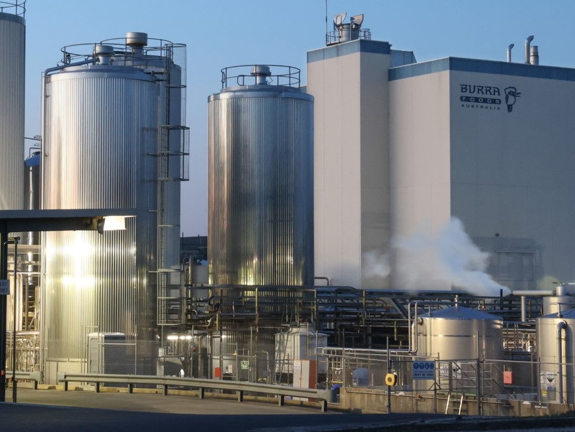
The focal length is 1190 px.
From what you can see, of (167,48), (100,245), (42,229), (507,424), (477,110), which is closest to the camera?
(507,424)

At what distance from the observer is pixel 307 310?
41.5 m

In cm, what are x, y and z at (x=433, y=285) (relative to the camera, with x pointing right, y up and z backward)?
(705, -334, -5855)

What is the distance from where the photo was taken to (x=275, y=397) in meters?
34.8

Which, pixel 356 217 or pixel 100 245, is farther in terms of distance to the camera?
pixel 356 217

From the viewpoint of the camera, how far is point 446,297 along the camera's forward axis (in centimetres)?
5198

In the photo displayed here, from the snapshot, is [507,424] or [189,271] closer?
[507,424]

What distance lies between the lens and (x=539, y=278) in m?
60.6

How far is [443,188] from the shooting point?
189 feet

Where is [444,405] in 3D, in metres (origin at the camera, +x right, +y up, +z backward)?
(4.19, -5.07, -32.50)

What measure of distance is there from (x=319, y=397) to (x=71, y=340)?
27.2ft

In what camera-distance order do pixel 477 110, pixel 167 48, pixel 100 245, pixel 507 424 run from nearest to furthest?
pixel 507 424
pixel 100 245
pixel 167 48
pixel 477 110

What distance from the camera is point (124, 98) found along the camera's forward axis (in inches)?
1450

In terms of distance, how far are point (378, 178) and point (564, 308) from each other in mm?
19094

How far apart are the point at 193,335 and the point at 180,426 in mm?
22502

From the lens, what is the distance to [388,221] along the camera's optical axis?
197ft

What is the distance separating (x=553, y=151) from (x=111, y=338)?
3279 centimetres

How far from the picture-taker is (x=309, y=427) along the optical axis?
16.3 metres

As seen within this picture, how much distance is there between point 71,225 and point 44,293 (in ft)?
21.4

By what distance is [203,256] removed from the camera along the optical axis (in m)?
67.7

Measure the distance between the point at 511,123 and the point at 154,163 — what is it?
27.5m

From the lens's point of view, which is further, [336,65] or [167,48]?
[336,65]

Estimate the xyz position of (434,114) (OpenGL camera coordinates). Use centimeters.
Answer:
(713, 491, -5822)
